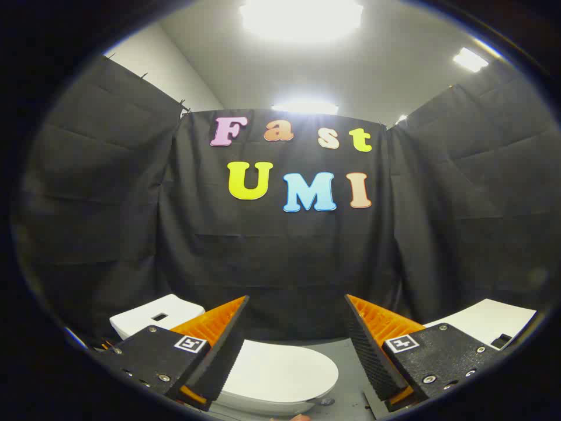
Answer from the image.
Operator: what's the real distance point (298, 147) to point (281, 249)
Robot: Around 91 cm
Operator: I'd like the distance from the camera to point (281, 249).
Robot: Around 120 cm
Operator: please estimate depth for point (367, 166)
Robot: Around 137 cm
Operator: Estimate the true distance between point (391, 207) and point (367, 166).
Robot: Around 43 cm
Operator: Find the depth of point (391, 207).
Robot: Around 118 cm
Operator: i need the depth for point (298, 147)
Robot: Around 145 cm
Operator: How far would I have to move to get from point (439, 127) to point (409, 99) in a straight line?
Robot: Around 223 cm
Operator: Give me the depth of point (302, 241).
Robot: Around 122 cm
